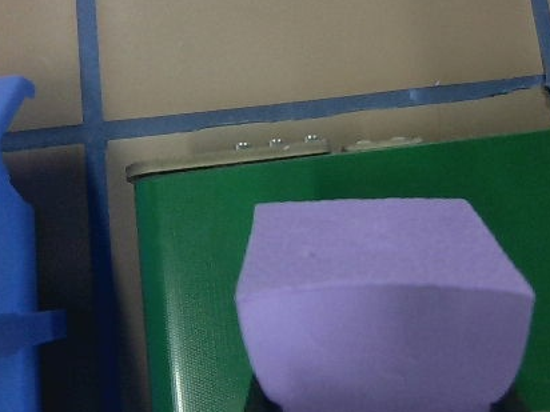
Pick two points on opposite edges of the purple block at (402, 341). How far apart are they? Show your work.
True size ≈ 5.7 cm
Edge pixels: (244, 341), (525, 341)
Size in the image = 525 − 244 = 281 px
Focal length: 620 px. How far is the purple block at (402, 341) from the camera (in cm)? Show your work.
Distance from the camera = focal length × true size / size in the image = 620 × 5.7 / 281 = 12.6 cm
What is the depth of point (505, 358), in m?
0.123
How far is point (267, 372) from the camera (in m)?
0.127
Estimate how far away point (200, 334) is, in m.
0.230
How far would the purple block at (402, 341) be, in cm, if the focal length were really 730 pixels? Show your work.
Distance from the camera = focal length × true size / size in the image = 730 × 5.7 / 281 = 14.8 cm
